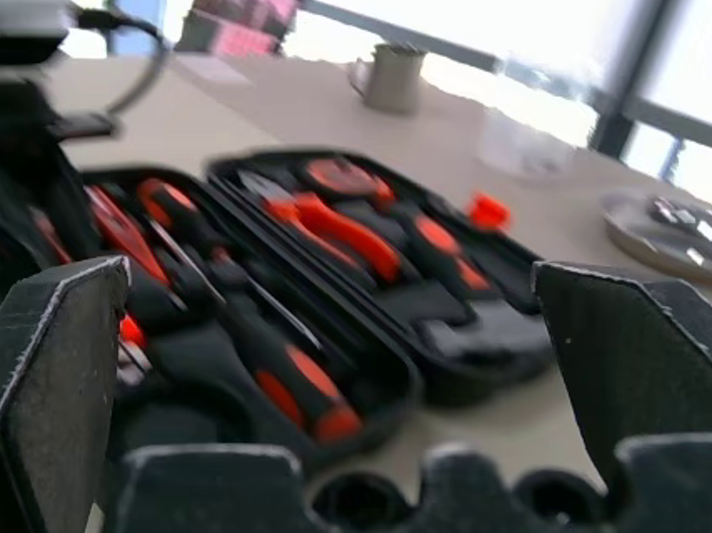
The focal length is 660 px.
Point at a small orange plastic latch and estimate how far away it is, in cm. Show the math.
Position in the image: (487, 214)
Edge pixels: (471, 205), (508, 224)
Apparent size = √((508 - 471)² + (224 - 205)²) = 42 px
Real size ≈ 2.8 cm
Depth = focal length · real size / apparent size = 660 · 2.8 / 42 = 44.0 cm
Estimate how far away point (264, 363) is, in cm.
27.2
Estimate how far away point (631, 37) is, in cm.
89.7
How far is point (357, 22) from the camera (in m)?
1.147
